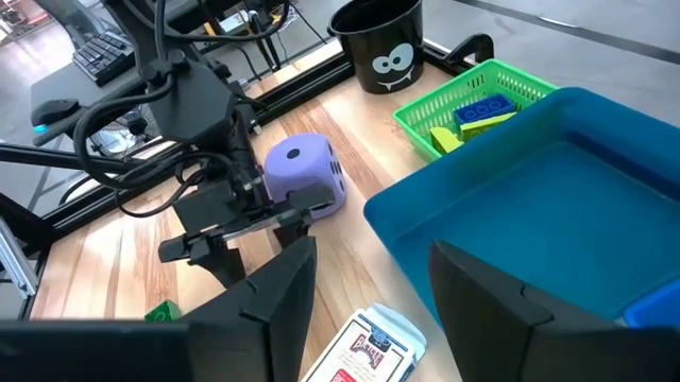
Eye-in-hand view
measured depth of pixel column 453, row 231 - 35.8 cm.
measured depth of pixel column 477, row 168 - 36.6 cm.
measured depth of pixel column 579, row 314 - 6.1 cm.
measured depth of pixel column 285, row 298 - 6.9 cm.
